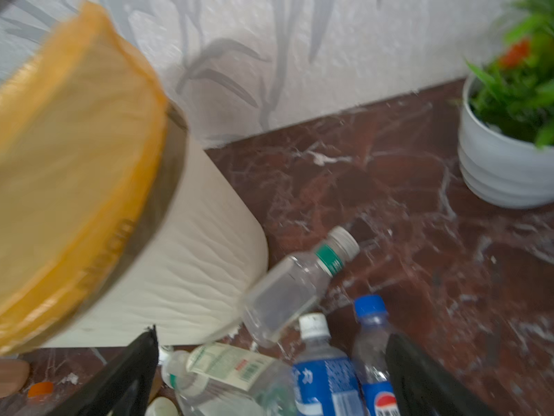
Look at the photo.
Question: To wedge a folded napkin into the gap between the white flowerpot seen at [514, 175] and the blue-labelled bottle seen at [327, 390], which side of the white flowerpot seen at [514, 175] should it go against, from the camera's view: left or right? Return JSON.
Answer: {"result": "left"}

Question: If a vertical line through the gripper splits the frame and I delete the piece lacking the blue Pepsi bottle seen at [368, 356], is it the left or right piece that gets deleted? Return JSON.
Answer: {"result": "left"}

Question: Turn this picture upside down. Is the white flowerpot seen at [514, 175] then on the left or right of the blue-labelled bottle seen at [327, 390]? Return JSON.
Answer: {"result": "left"}

